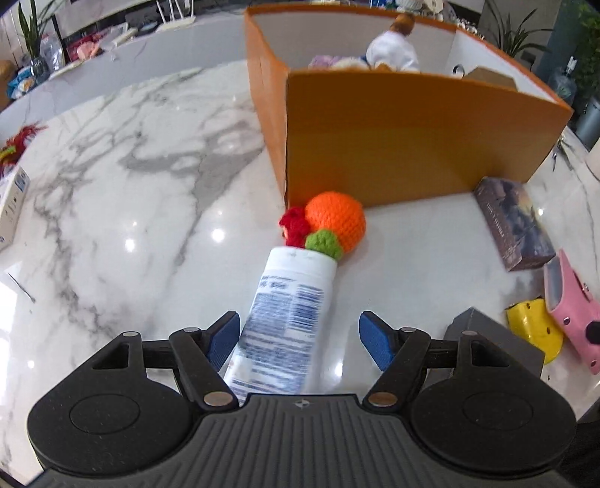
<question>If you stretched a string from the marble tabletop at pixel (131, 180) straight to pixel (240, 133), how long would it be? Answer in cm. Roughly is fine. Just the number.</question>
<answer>12</answer>
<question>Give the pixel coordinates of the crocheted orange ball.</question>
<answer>(335, 221)</answer>
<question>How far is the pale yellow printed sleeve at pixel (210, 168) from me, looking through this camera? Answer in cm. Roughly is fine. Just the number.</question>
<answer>Not in view</answer>
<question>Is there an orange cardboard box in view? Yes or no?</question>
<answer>Yes</answer>
